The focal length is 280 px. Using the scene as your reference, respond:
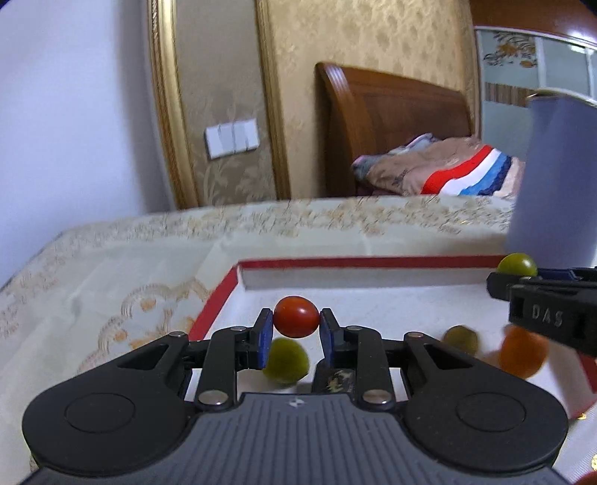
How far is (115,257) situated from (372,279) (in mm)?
391

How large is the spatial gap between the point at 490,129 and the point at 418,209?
3.382 meters

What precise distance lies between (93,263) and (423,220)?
21.63 inches

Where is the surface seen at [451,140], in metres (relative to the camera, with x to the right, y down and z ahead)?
(0.949, -0.659, 1.429)

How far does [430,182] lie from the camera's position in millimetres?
856

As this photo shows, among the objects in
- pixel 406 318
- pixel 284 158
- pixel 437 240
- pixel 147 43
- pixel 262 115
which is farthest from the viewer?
pixel 284 158

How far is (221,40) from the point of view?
2.178 ft

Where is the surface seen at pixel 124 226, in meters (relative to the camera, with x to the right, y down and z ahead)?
(-0.361, -0.046, 0.509)

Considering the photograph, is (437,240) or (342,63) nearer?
(437,240)

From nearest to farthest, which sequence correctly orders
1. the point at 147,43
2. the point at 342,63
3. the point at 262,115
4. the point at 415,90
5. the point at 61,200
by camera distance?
the point at 147,43 < the point at 61,200 < the point at 262,115 < the point at 342,63 < the point at 415,90

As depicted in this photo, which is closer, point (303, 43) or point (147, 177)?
point (147, 177)

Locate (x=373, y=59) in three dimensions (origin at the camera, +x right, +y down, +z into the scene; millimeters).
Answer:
(397, -969, 1162)

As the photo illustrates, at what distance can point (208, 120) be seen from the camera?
2.436ft

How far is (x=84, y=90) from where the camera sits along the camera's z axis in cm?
53.1

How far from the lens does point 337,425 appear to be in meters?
0.051

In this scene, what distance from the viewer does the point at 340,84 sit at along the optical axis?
974mm

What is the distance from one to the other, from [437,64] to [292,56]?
1448 millimetres

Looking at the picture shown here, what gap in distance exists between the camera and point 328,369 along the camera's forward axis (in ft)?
0.548

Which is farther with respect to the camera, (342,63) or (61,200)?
(342,63)

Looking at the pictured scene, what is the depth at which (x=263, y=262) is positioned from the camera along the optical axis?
11.13 inches

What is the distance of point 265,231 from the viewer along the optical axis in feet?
1.387

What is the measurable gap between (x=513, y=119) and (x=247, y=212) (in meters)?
3.552

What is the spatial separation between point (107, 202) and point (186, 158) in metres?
0.283
